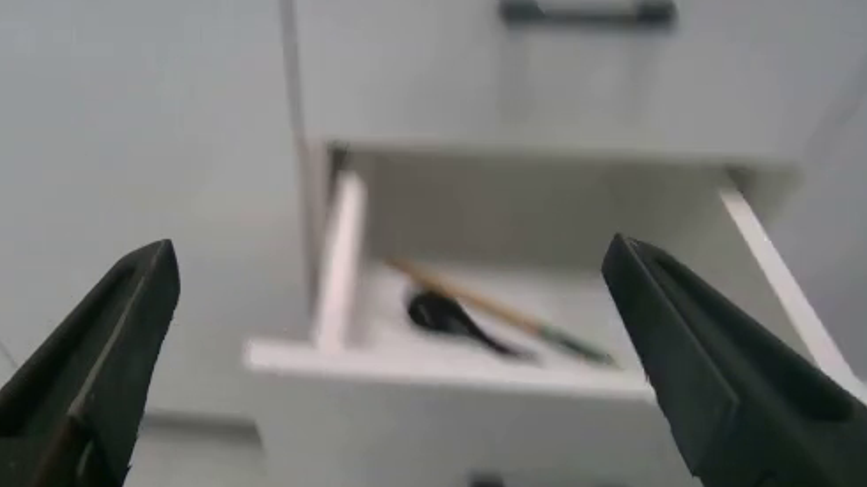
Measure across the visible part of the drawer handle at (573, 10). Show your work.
Physical size ~ 13.0 cm
Opposite edges: (498, 10), (676, 12)
Apparent size = sqrt((676 - 498)**2 + (12 - 10)**2) = 178 px
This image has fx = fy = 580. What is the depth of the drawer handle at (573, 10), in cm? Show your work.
Depth = focal length * physical size / apparent size = 580 * 13.0 / 178 = 42.4 cm
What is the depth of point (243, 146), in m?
0.50
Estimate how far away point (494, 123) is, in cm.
48.8
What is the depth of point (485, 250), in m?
0.62
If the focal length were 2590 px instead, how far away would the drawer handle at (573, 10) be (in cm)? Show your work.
Depth = focal length * physical size / apparent size = 2590 * 13.0 / 178 = 189.2 cm
